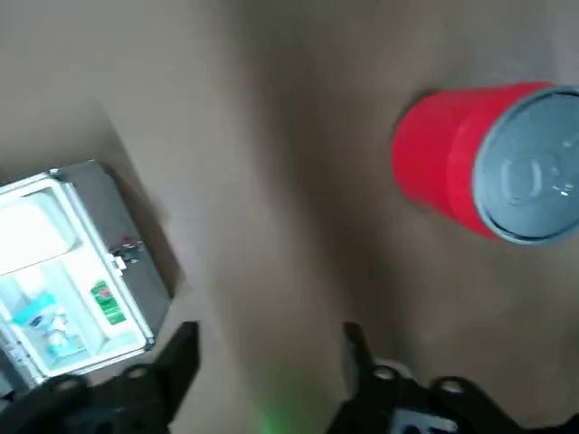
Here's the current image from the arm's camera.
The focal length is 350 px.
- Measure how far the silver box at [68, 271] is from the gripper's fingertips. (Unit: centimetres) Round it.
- ~40 cm
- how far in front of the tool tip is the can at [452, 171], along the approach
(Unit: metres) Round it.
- ~0.24 m
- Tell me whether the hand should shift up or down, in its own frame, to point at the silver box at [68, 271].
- Down
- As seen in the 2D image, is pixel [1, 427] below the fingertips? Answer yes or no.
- Yes
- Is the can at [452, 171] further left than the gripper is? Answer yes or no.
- No
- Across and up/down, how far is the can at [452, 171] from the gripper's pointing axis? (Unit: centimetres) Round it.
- Right 18 cm, then up 8 cm
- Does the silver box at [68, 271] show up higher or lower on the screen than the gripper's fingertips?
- Higher
